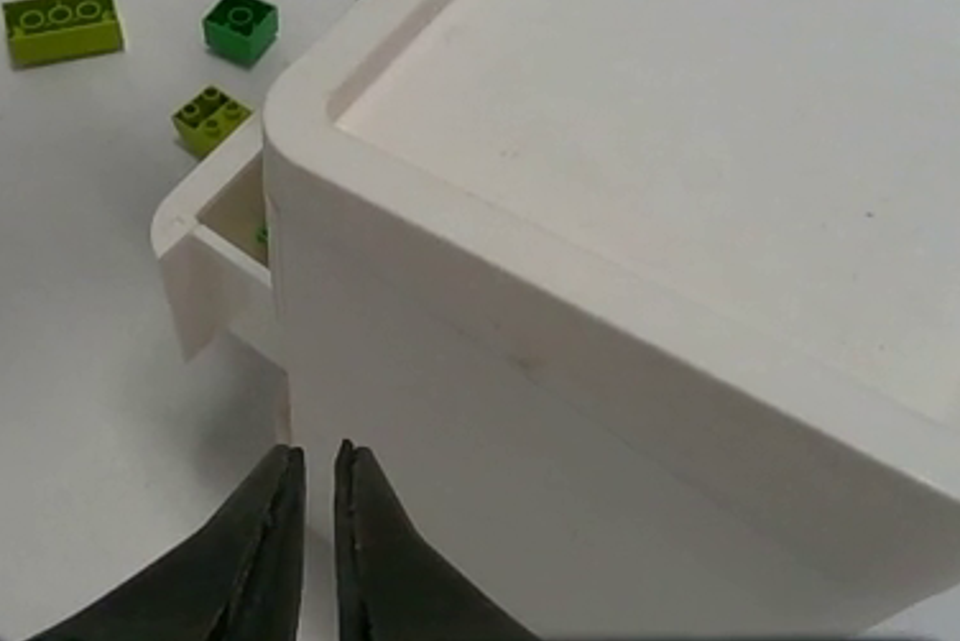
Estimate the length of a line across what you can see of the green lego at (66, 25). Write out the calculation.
Real size ~ 6.2 cm
Endpoints: (9, 35), (115, 18)
Apparent size = sqrt((115 - 9)**2 + (35 - 18)**2) = 107 px
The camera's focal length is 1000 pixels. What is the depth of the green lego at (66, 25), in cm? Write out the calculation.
Distance = focal length * real size / apparent size = 1000 * 6.2 / 107 = 57.9 cm
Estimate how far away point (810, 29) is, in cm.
27.5
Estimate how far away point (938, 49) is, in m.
0.274
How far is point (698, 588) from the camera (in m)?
0.259
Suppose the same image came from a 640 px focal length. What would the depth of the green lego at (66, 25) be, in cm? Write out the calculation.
Distance = focal length * real size / apparent size = 640 * 6.2 / 107 = 37.1 cm
